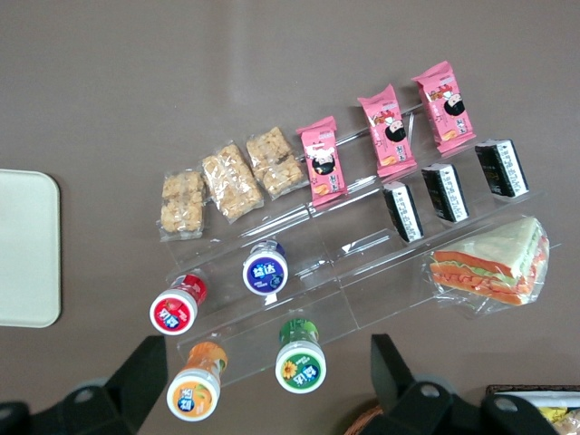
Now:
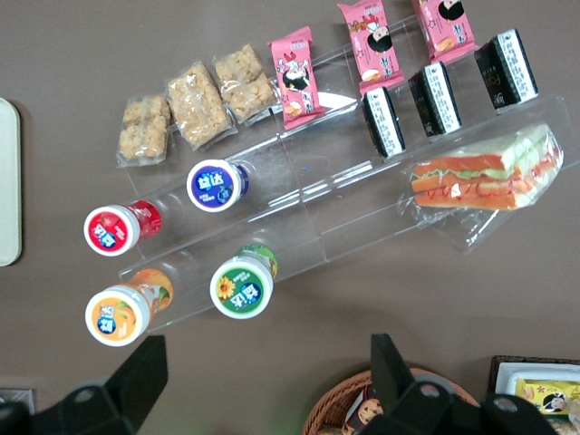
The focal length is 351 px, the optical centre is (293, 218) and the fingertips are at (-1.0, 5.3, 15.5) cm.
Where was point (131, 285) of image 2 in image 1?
[200, 364]
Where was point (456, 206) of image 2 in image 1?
[469, 291]
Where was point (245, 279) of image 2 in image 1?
[305, 362]
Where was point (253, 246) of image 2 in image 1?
[299, 322]
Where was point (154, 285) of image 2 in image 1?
[215, 360]
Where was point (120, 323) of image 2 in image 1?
[198, 403]
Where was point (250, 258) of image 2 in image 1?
[307, 342]
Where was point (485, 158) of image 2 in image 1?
[496, 264]
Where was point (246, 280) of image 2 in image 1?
[307, 363]
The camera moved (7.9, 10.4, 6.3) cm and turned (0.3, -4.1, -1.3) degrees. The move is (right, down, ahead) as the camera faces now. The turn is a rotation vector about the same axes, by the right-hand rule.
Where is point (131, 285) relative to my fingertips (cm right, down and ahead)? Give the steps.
Match in image 1: (200, 364)
Lens distortion: small
With the camera's turn undone = (200, 364) rotated by (-0.3, 4.1, 1.3) degrees = (223, 362)
Shift in x = 223 - 131 = 92 px
Pixels from centre = 223 - 293 = -70 px
Depth = (focal length * move right - pixels from centre * move ahead) / shift = (351 * 7.9 - (-70) * 6.3) / 92 = (2772.9 - (-441)) / 92 = 3213.9 / 92 = 34.9 cm
Right of the camera ≈ -16.3 cm
Down from the camera ≈ 6.7 cm
From the fingertips = (right, down, depth) - fingertips = (-16.3, 6.7, 34.9) - (-1.0, 5.3, 15.5) = (-15.3, 1.4, 19.4) cm
Would the fingertips close on that exact spot? no
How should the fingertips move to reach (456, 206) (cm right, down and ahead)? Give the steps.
Match in image 1: (469, 291)
Lens distortion: small
With the camera's turn undone = (469, 291) rotated by (-0.3, 4.1, 1.3) degrees = (500, 300)
Shift in y = 300 - 206 = 94 px
Pixels from centre = 300 - 218 = 82 px
Depth = (focal length * move down - pixels from centre * move ahead) / shift = (351 * 10.4 - 82 * 6.3) / 94 = (3650.4 - 516.6) / 94 = 3133.8 / 94 = 33.3 cm
Right of the camera = (x - centre x) * depth / focal length = (456 - 293) * 33.3 / 351 = 15.5 cm
Down from the camera = (y - centre y) * depth / focal length = (206 - 218) * 33.3 / 351 = -1.1 cm
From the fingertips = (right, down, depth) - fingertips = (15.5, -1.1, 33.3) - (-1.0, 5.3, 15.5) = (16.5, -6.4, 17.8) cm
Would the fingertips close on that exact spot? no
